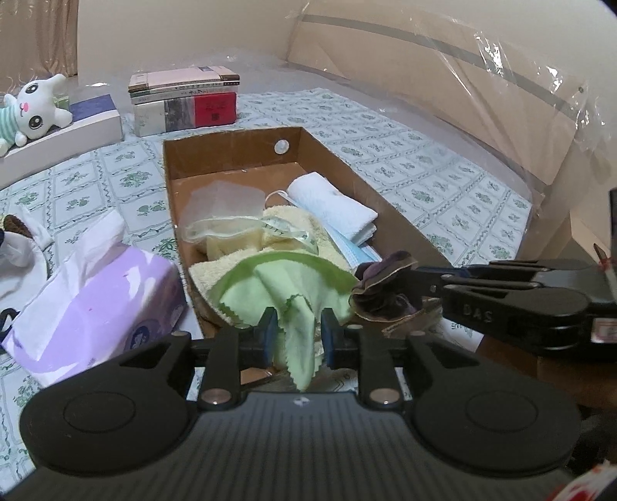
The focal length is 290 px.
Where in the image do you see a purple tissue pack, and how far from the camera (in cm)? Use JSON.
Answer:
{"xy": [96, 289], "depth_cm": 15.3}

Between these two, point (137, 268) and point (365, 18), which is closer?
point (137, 268)

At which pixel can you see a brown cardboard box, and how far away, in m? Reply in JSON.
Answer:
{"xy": [231, 148], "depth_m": 0.388}

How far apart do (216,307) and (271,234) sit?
2.96 inches

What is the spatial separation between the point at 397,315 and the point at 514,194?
0.651 metres

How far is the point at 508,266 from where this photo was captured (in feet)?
0.539

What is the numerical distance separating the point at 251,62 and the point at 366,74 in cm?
58.9

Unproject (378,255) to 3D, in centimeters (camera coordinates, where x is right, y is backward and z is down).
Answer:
(8.5, -31.3, 1.3)

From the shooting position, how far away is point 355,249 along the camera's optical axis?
268 millimetres

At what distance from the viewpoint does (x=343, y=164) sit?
0.345m

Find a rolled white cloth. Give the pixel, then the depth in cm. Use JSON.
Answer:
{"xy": [332, 204], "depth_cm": 32.0}

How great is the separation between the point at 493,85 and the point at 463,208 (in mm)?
757

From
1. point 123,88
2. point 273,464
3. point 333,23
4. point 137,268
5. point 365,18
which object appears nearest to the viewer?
point 273,464

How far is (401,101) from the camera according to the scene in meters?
1.061

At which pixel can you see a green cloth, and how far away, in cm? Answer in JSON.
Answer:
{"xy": [285, 285], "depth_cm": 16.0}

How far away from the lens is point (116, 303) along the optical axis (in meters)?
0.155

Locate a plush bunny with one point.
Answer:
[31,112]

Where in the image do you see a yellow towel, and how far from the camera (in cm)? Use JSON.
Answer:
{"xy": [307, 221], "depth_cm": 24.5}

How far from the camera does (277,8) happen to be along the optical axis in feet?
3.958

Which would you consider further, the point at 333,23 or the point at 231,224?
the point at 333,23

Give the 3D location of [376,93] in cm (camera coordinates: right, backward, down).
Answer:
(32.4, -110.1, -65.1)

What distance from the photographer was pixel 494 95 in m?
0.808

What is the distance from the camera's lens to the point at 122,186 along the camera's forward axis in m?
0.350
